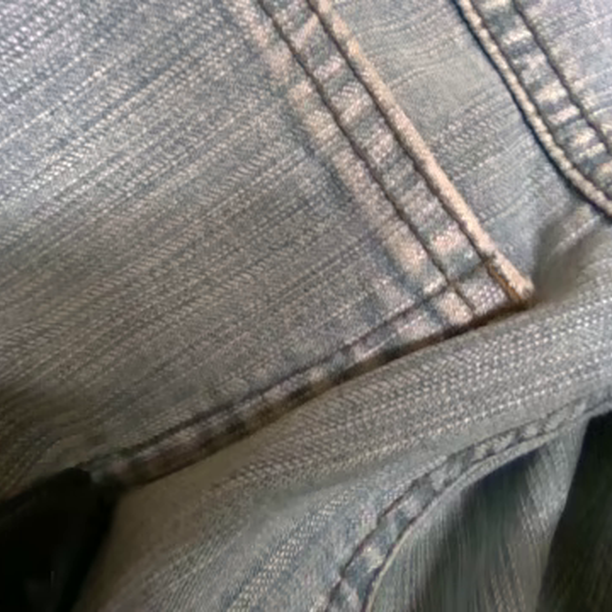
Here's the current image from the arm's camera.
What's the move from fingertips to the denim at pixel (376, 184), per gripper axis?
[a] right: 0 inches, down: 2 inches, forward: 1 inch
[b] right: 0 inches, up: 2 inches, forward: 1 inch
[b] right: 0 inches, up: 2 inches, forward: 1 inch

